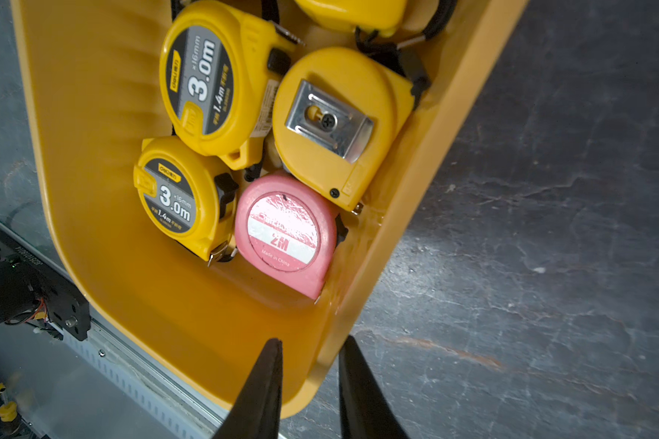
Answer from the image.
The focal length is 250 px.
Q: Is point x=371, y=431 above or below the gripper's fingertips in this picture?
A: Point x=371, y=431 appears below the gripper's fingertips in the picture.
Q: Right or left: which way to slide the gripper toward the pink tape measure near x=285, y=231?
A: Easy: left.
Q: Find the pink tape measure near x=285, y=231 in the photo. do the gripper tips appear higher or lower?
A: In the photo, the gripper tips appear lower than the pink tape measure near x=285, y=231.
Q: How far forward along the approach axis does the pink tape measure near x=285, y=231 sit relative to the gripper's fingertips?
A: About 53 mm along the axis.
